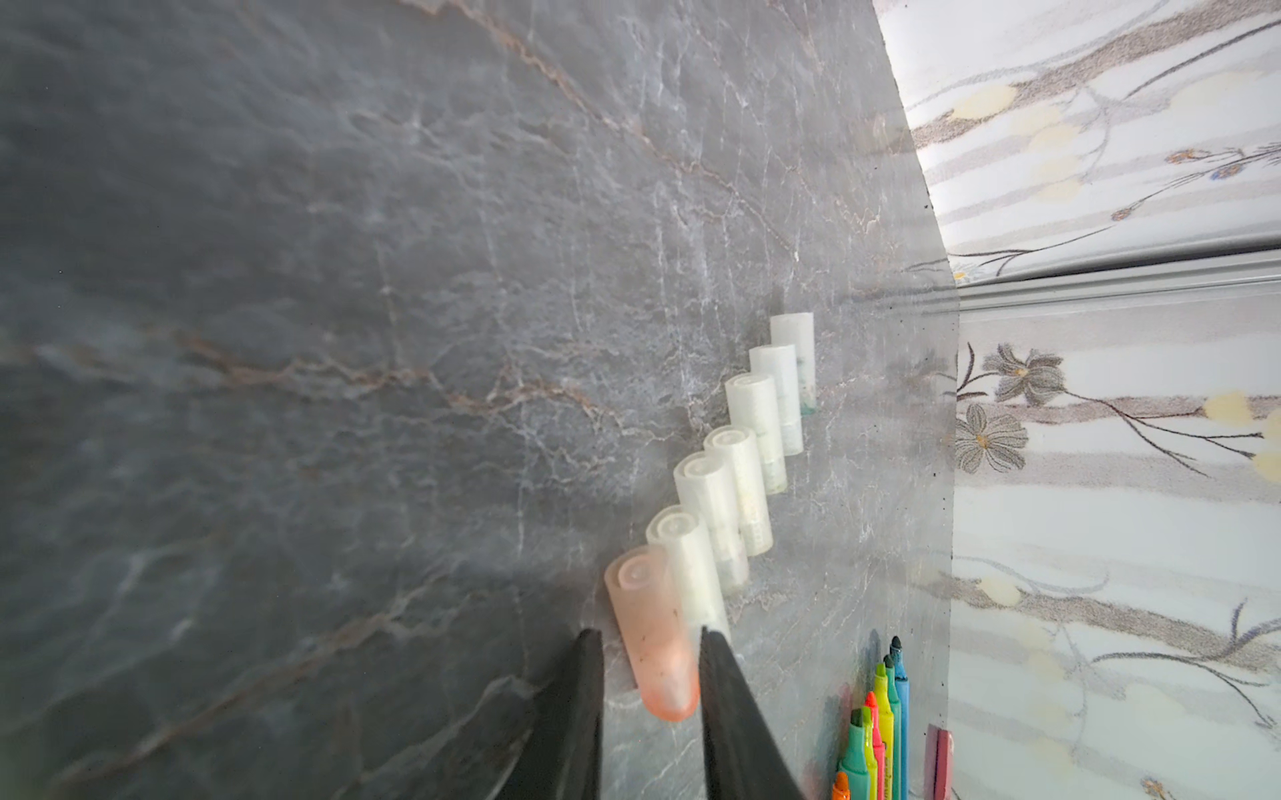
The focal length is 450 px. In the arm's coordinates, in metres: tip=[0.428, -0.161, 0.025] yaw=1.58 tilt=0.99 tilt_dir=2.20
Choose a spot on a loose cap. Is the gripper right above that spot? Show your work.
Loose cap: at (648, 602)
Where the gripper would land: (628, 644)
Offset right in the image: about 0.004 m
Offset up in the image: about 0.008 m
Image right, in the arm's axes = (cos(yaw), sin(yaw)) = (cos(1.58), sin(1.58)) = (-0.009, 1.000)
Image up, in the arm's axes = (-sin(yaw), cos(yaw)) = (-1.000, -0.009)
Move = offset right * image right + offset up * image up = 0.004 * (-0.009, 1.000) + 0.008 * (-1.000, -0.009) = (-0.008, 0.004) m
Goal = tip + move = (0.428, -0.161) + (-0.008, 0.004) = (0.420, -0.157) m
Distance to move = sqrt((-0.008)^2 + 0.004^2) = 0.009 m
Lined up (within 0.02 m)? 0.009 < 0.02, so yes
